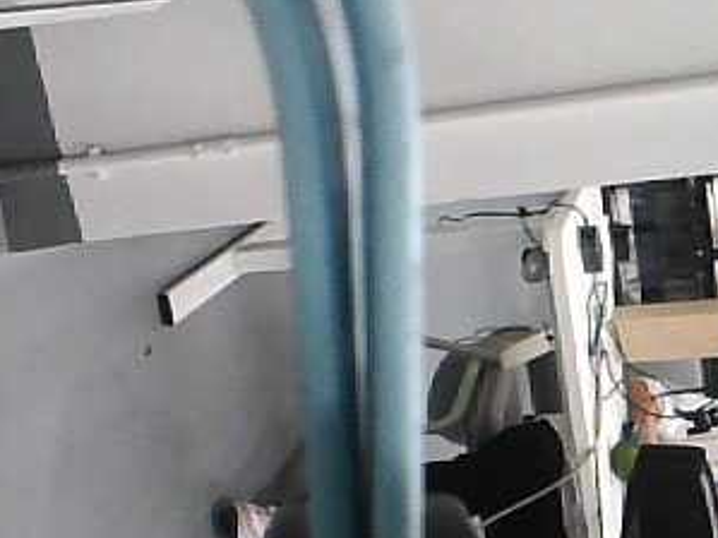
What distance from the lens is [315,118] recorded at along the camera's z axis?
8.8 centimetres

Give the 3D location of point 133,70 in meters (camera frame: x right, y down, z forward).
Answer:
(-0.292, -0.257, 1.539)

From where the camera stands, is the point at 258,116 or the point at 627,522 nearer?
the point at 627,522

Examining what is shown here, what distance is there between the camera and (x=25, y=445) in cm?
168.8

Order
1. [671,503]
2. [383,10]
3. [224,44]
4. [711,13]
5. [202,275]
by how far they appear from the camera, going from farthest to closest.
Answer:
[202,275] → [224,44] → [711,13] → [671,503] → [383,10]

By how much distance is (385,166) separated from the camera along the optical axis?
0.089 meters

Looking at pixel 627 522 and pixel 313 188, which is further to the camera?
pixel 627 522

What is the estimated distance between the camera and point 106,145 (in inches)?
62.63

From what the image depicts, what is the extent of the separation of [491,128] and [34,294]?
731 mm

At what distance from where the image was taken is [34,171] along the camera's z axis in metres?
1.636

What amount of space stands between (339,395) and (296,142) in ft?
0.065

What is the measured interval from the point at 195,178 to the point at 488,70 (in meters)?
0.421

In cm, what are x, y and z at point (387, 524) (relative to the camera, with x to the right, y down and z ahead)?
(0.2, 2.0, 9.3)

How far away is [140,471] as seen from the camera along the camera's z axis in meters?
1.994

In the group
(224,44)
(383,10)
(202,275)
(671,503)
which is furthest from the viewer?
(202,275)

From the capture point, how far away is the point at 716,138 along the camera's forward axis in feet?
4.512

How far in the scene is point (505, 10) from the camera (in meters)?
1.388

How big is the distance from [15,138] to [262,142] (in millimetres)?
354

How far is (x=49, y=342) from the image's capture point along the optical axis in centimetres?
176.8

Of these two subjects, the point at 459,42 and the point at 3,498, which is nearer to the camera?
the point at 459,42

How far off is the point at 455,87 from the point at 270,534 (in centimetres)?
135.4

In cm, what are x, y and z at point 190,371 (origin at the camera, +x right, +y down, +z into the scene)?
(-31.2, 19.1, 220.0)

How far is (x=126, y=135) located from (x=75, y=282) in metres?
0.356
